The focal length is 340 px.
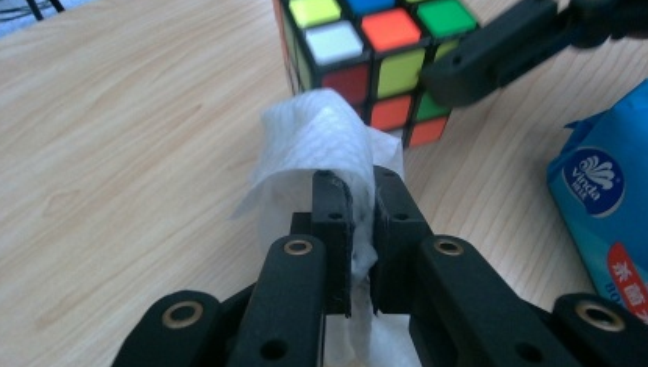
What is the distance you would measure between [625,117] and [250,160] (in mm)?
191

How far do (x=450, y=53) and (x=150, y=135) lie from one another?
192mm

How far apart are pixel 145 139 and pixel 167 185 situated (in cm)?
4.2

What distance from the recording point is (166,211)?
188 mm

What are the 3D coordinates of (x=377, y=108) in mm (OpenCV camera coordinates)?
(18, -26, 118)

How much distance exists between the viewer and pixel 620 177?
0.494ft

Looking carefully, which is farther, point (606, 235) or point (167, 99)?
point (167, 99)

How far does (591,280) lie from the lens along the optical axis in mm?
171

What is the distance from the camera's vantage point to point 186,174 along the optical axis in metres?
0.20

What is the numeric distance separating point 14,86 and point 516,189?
1.151 feet

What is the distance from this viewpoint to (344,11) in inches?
4.23

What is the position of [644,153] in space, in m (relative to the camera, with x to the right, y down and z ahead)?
(0.136, -0.013, 0.144)

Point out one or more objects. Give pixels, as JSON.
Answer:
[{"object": "crumpled white wipe", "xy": [319, 152]}]

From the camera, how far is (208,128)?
22.4cm

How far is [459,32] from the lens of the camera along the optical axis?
0.10m

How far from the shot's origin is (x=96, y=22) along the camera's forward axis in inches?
11.53

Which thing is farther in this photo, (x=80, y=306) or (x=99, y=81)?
(x=99, y=81)

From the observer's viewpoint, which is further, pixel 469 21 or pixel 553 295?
pixel 553 295
